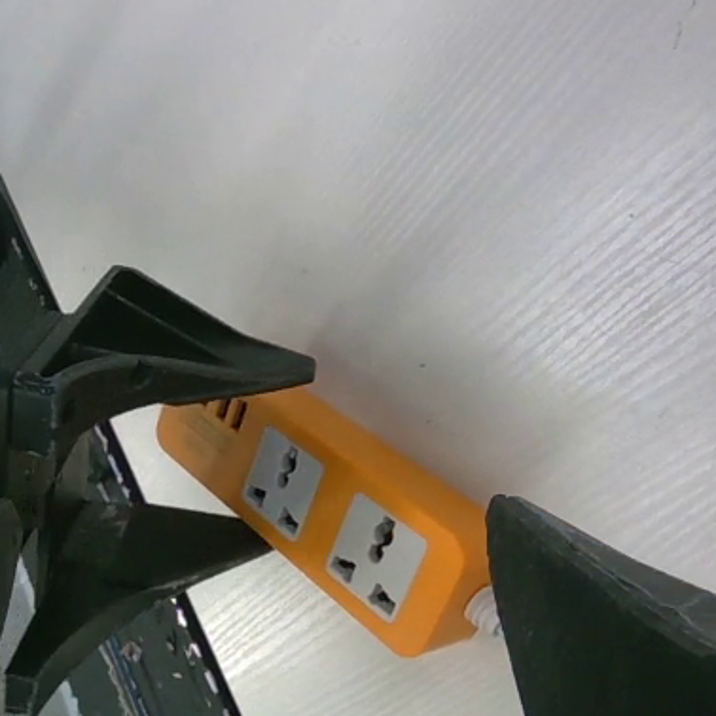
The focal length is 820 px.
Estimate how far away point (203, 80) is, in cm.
38.3
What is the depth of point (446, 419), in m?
0.293
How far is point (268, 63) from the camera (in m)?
0.353
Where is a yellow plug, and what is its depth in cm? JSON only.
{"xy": [368, 521], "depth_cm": 28.0}
